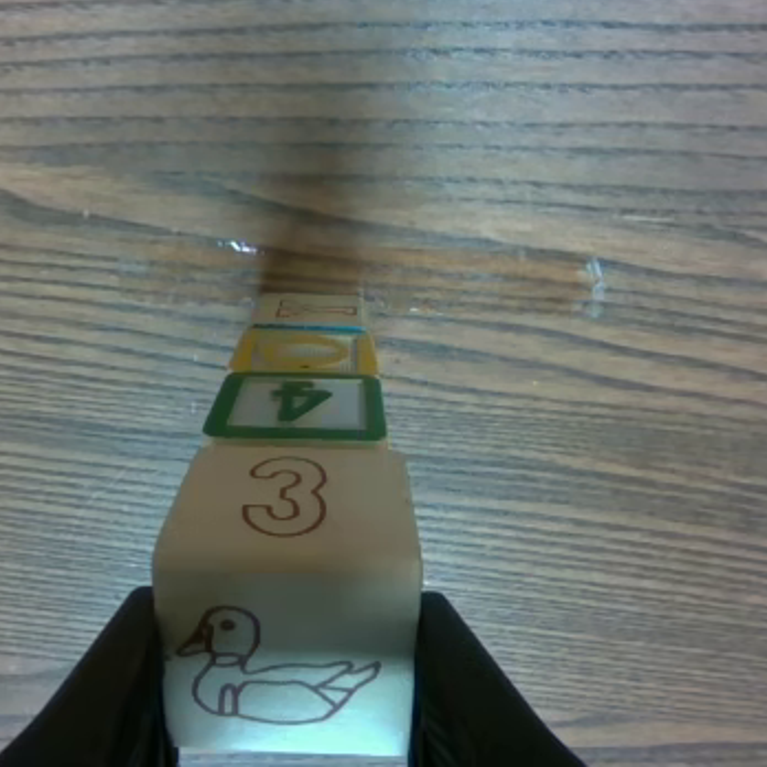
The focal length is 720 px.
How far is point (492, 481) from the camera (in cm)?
21.1
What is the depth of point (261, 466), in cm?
9.6
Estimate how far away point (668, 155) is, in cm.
17.9
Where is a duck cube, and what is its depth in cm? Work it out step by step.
Location: (285, 580)
Opposite edges: (154, 595), (416, 603)
Apparent span = √((416 - 154)² + (603 - 595)²) = 262 px
True span ≈ 2.9 cm
Depth = focal length × true span / apparent span = 720 × 2.9 / 262 = 8.0 cm
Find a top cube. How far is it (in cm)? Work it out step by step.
Location: (289, 311)
Opposite edges: (256, 309), (364, 313)
Apparent span = √((364 - 256)² + (313 - 309)²) = 108 px
True span ≈ 2.7 cm
Depth = focal length × true span / apparent span = 720 × 2.7 / 108 = 18.0 cm
